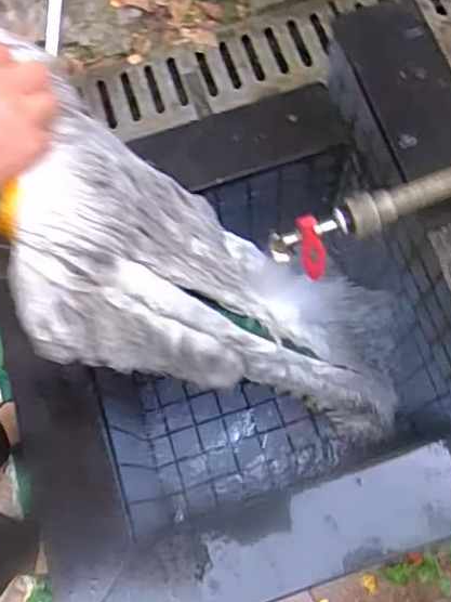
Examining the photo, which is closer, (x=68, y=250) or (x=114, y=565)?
(x=68, y=250)

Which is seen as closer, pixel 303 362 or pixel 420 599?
pixel 303 362

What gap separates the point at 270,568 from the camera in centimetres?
93.6

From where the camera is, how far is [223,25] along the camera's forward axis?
51.34 inches

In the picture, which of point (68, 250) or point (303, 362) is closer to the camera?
point (68, 250)

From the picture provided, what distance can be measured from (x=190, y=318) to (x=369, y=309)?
463 millimetres

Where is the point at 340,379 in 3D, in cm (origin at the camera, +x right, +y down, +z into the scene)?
(15.9, 10.9, 83.1)

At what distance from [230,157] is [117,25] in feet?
2.14

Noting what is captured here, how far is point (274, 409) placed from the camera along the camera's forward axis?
1.05 m

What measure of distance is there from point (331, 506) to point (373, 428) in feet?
0.48

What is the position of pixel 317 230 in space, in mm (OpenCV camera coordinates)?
(90, -69, 588)

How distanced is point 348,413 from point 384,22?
61.0cm

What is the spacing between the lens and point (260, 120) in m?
0.85

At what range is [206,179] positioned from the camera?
833 millimetres

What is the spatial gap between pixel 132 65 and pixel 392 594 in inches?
44.49

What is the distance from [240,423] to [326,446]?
15.2 centimetres

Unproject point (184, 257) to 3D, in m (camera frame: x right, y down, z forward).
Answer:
(-0.035, -0.038, 0.522)

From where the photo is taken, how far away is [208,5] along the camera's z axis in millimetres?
1301

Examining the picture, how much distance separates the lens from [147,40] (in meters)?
1.30

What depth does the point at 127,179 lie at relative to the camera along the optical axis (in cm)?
48.7

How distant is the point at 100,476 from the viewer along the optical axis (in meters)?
0.75

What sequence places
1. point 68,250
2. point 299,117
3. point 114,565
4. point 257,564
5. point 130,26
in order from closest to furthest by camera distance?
point 68,250 → point 114,565 → point 299,117 → point 257,564 → point 130,26

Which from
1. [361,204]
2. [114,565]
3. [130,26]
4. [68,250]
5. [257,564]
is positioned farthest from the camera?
[130,26]
